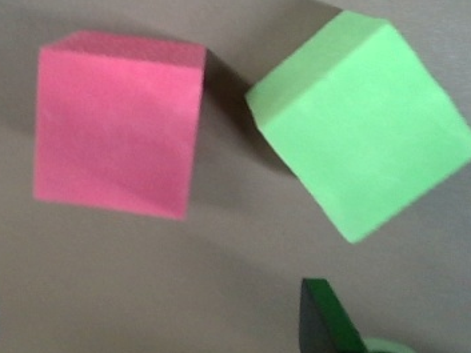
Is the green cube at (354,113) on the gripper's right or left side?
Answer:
right
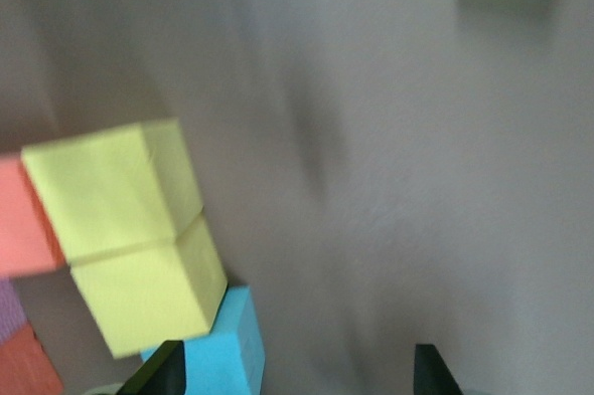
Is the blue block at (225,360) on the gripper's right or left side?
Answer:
left
